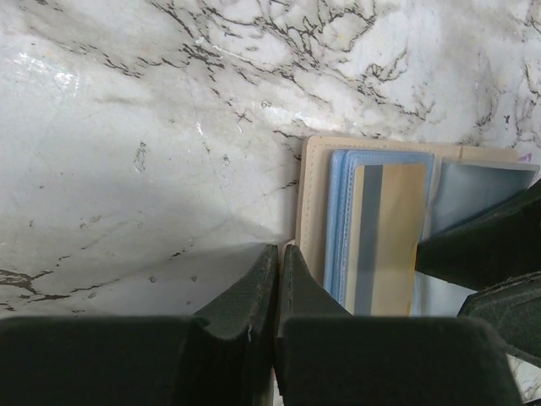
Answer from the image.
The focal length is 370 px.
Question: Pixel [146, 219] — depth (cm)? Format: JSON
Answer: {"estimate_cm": 12.9}

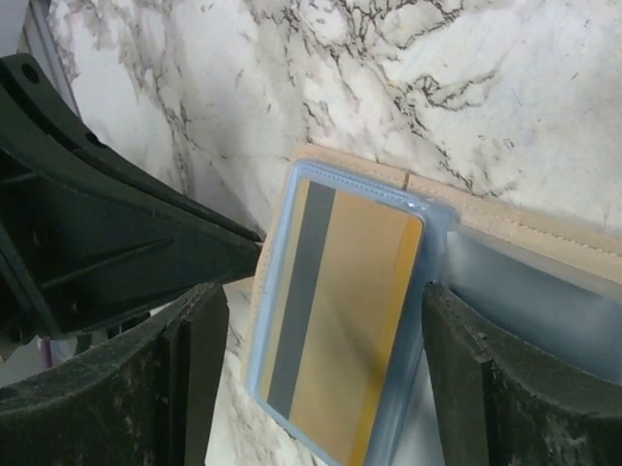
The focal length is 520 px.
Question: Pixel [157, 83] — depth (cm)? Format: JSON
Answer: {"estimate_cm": 29.9}

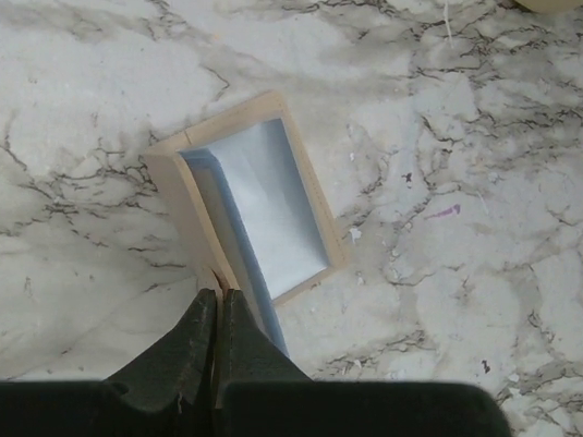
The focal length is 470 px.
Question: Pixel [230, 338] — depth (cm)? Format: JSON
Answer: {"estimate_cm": 9.9}

